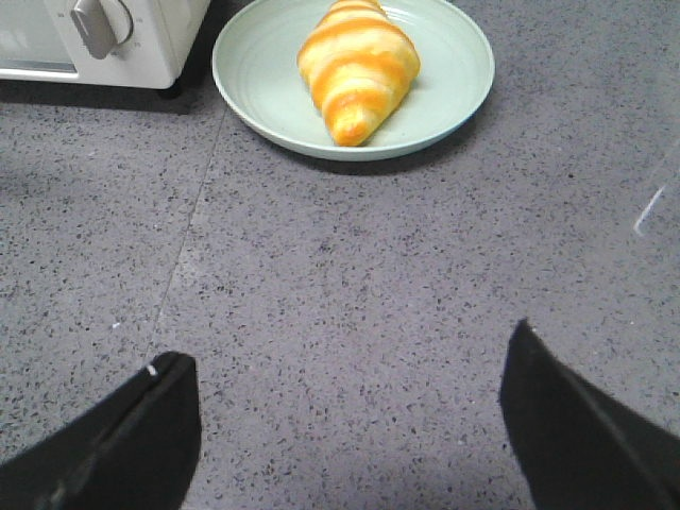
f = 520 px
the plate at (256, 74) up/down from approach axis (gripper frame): Up: 5.1 cm
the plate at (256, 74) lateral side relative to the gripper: Left
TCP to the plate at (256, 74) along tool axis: 31.0 cm
